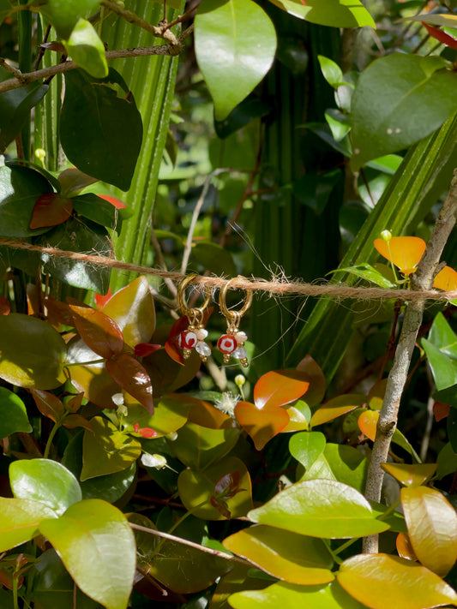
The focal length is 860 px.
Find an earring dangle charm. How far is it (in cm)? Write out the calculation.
Position in the image: (233, 331)
Edges: (231, 280), (236, 359)
Apparent span = √((236 - 231)² + (359 - 280)²) = 79 px
Physical span ≈ 3.4 cm
Depth = focal length × physical span / apparent span = 860 × 3.4 / 79 = 37.0 cm
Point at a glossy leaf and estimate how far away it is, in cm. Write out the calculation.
Position in the image: (320, 511)
Edges: (253, 510), (387, 525)
Apparent span = √((387 - 253)² + (525 - 510)²) = 135 px
Physical span ≈ 5.1 cm
Depth = focal length × physical span / apparent span = 860 × 5.1 / 135 = 32.5 cm
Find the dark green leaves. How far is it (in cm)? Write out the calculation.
Position in the image: (101, 127)
Edges: (85, 72), (122, 189)
Apparent span = √((122 - 85)² + (189 - 72)²) = 123 px
Physical span ≈ 5.4 cm
Depth = focal length × physical span / apparent span = 860 × 5.4 / 123 = 37.8 cm
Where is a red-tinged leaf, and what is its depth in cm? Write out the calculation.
Position in the image: (132, 379)
Edges: (114, 357), (153, 413)
Apparent span = √((153 - 114)² + (413 - 357)²) = 68 px
Physical span ≈ 2.9 cm
Depth = focal length × physical span / apparent span = 860 × 2.9 / 68 = 36.7 cm
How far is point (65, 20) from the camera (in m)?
0.287
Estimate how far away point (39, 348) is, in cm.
38.8
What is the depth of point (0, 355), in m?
0.379
